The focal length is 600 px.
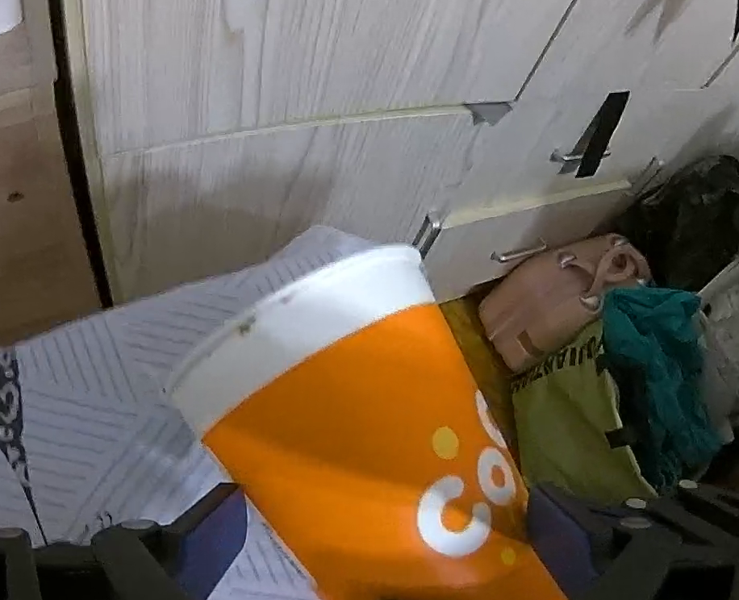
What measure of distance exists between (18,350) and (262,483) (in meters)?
0.12

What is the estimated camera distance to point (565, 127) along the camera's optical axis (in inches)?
25.55

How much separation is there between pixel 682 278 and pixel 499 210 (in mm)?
402

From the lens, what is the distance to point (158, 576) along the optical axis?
0.08 m

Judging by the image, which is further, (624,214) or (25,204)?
(624,214)

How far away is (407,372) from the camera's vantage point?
0.478 ft

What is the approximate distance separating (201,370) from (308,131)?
1.189 feet

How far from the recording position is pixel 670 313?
2.427 feet

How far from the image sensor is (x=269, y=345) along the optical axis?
142 millimetres

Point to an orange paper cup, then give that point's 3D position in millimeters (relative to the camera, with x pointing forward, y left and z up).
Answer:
[374,453], at (138, -1, -36)

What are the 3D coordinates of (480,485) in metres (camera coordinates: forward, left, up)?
(0.143, -0.028, -0.046)

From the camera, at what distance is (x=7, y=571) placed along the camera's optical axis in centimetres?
7.2

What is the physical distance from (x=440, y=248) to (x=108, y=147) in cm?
49.2

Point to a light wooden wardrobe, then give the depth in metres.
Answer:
[334,18], 0.381 metres

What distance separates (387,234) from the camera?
2.247 feet

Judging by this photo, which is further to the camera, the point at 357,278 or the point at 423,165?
the point at 423,165

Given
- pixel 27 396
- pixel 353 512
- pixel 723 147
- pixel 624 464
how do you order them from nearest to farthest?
pixel 353 512, pixel 27 396, pixel 624 464, pixel 723 147

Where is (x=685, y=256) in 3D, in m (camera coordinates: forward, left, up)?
(0.924, -0.535, 0.084)

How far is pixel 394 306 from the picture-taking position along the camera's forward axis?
5.88 inches
